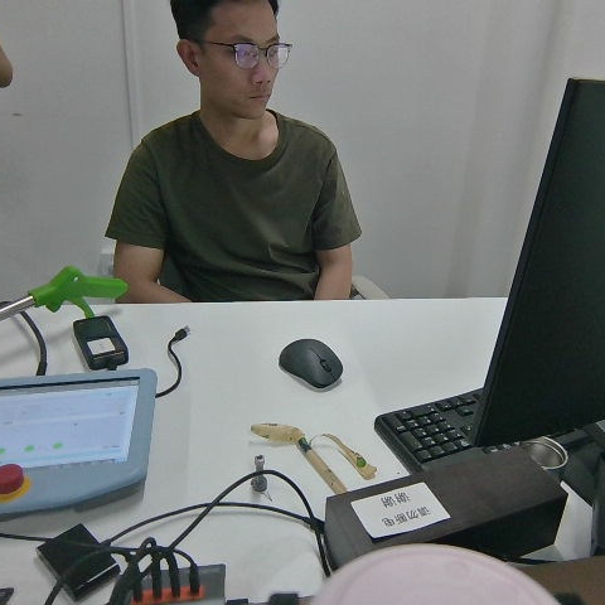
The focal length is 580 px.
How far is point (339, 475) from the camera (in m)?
0.67
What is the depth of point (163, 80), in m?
1.98
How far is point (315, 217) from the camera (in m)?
1.27
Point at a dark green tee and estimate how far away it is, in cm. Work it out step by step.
Location: (241, 226)
Edge pixels: (114, 206), (352, 206)
Size in pixels = 352 − 114 = 238 px
Physical size ≈ 49.1 cm
Depth = focal length × physical size / size in pixels = 580 × 49.1 / 238 = 119.7 cm
